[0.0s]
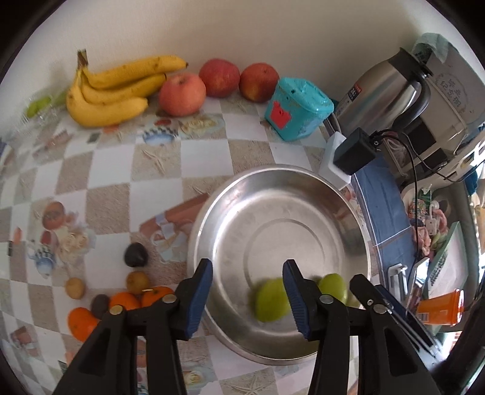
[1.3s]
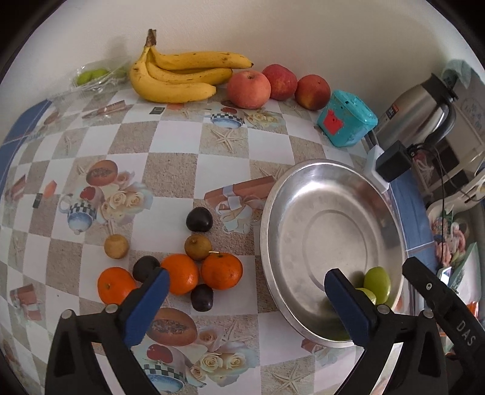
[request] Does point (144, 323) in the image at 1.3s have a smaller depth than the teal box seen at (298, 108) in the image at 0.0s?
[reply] yes
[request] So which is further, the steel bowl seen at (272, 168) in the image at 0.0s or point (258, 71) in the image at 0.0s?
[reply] point (258, 71) in the image at 0.0s
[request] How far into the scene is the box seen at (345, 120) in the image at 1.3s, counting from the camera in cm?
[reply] 24.6 centimeters
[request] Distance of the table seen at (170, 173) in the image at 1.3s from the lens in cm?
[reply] 20.6 centimeters
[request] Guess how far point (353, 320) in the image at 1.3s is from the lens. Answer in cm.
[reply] 6.8 centimeters
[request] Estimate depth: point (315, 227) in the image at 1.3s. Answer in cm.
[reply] 22.2 centimeters
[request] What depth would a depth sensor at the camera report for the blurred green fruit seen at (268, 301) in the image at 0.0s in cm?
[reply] 17.6 centimeters
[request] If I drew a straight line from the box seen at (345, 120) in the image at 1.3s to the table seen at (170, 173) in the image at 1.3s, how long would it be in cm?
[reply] 27.8 centimeters
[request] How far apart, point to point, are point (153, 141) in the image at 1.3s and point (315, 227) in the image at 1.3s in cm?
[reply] 24.0 centimeters
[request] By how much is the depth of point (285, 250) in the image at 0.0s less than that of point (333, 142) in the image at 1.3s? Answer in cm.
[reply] 7.2 centimeters
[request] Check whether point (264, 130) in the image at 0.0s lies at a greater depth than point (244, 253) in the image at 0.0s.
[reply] yes
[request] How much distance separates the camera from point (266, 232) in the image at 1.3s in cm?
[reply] 16.9 centimeters
